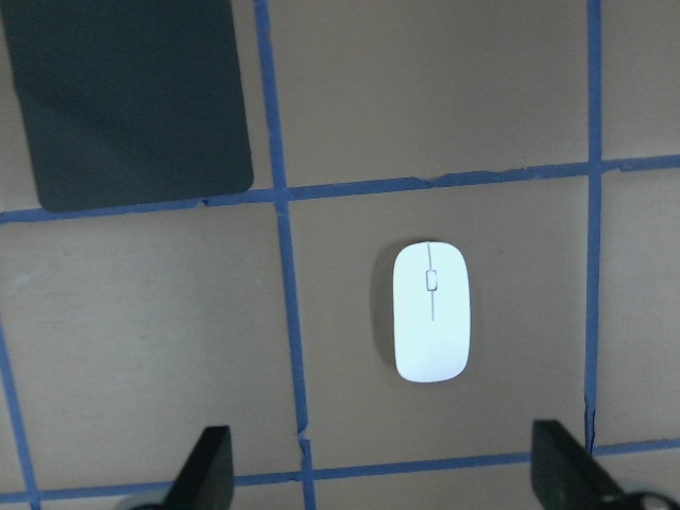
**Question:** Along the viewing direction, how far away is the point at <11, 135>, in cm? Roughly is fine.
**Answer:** The camera is 36 cm from the point at <11, 135>.

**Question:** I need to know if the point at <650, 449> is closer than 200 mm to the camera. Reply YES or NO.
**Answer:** NO

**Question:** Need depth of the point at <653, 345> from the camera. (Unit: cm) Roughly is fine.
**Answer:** About 40 cm from the camera.

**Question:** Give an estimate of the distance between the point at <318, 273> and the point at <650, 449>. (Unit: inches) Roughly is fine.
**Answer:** About 13 in apart.

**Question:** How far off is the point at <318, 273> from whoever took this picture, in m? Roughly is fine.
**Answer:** Looks like 0.39 m.

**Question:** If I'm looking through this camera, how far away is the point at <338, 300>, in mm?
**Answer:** Maybe 390 mm.

